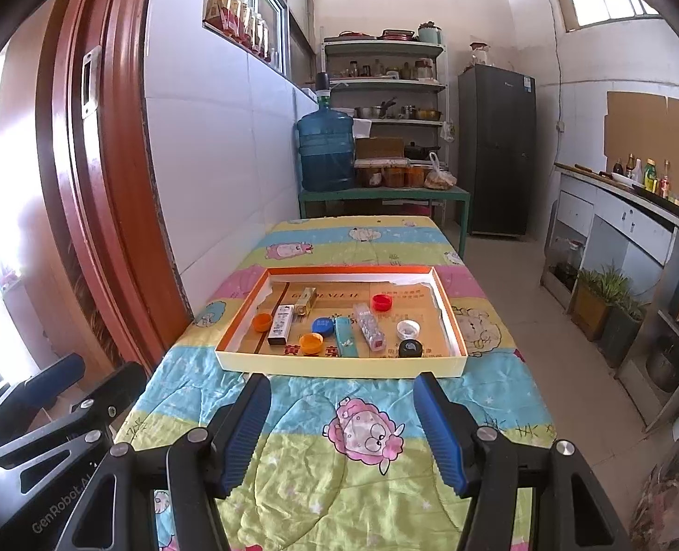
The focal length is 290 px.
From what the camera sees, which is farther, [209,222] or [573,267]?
[573,267]

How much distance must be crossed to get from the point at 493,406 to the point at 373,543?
0.622ft

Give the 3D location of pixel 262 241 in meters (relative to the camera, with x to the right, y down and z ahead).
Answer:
(-0.210, -0.095, 0.759)

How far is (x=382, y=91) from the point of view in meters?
2.13

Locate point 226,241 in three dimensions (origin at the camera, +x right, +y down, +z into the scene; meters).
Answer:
(-0.247, -0.078, 0.590)

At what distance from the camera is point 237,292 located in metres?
0.51

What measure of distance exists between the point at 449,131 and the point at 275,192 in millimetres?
1738

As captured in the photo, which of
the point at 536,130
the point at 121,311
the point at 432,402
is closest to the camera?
the point at 432,402

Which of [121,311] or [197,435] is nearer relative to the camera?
[197,435]

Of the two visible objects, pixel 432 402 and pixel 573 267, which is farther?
pixel 573 267

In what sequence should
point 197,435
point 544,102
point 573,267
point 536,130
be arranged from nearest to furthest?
point 197,435 < point 573,267 < point 544,102 < point 536,130

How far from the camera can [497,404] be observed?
0.831 feet

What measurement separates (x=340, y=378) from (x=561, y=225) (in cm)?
163.0

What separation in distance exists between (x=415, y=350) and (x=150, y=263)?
0.39m

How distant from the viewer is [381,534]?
5.93 inches

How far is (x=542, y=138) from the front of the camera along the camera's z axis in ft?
5.84

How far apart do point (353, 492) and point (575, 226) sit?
158.8 centimetres

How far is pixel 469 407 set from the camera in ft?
0.84

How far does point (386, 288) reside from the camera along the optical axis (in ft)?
1.58

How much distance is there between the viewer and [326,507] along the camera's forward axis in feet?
0.58

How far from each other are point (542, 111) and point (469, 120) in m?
0.74

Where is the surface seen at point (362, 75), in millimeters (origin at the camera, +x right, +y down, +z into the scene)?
(189, -1779, 2060)

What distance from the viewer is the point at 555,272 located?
4.442ft
